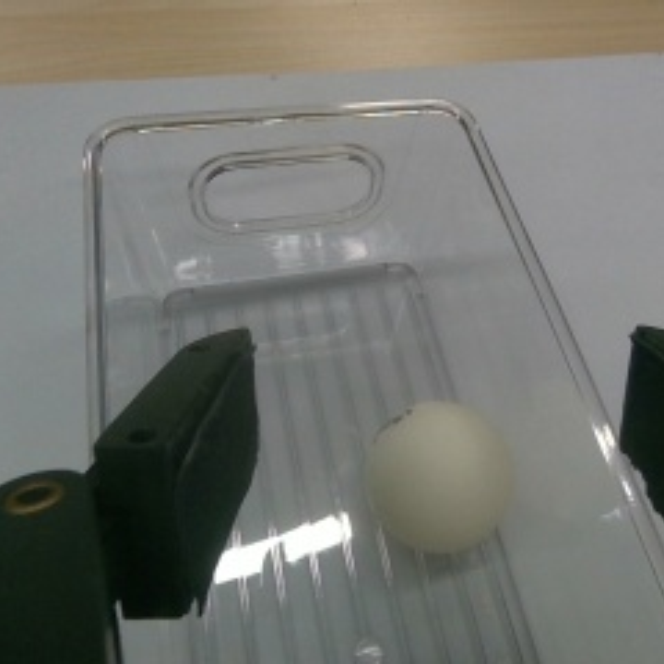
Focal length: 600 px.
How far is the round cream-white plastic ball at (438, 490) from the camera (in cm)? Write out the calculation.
True span: about 3.9 cm
Endpoints: (438, 402), (438, 551)
Span in the image = 551 - 402 = 149 px
Distance from the camera = focal length * true span / span in the image = 600 * 3.9 / 149 = 15.7 cm
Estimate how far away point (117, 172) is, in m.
0.153
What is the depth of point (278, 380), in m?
0.199
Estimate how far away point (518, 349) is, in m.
0.215
